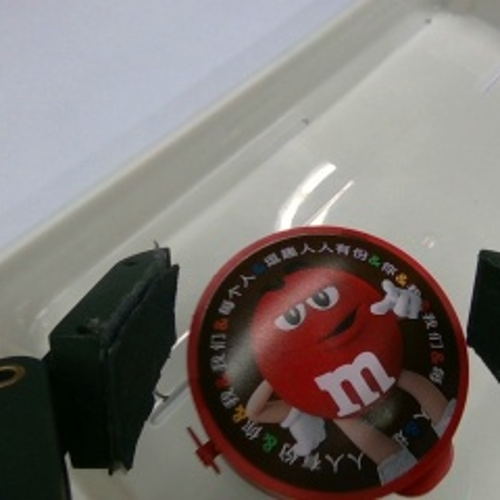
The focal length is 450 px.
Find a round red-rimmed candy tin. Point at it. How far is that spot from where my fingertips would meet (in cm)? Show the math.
Where the fingertips would meet: at (321, 280), depth ≈ 11.4 cm
Round red-rimmed candy tin: at (328, 348), depth ≈ 10.0 cm
Ahead = object depth − fingertip depth = 10.0 − 11.4 = -1.4 cm
Right of the fingertips ≈ 0.0 cm
Down from the fingertips ≈ 1.4 cm
Distance = √(ahead² + right² + down²) = √((-1.4)² + 0.0² + 1.4²) = 2.0 cm
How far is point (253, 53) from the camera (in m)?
0.262
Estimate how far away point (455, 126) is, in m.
0.237
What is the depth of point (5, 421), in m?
0.056
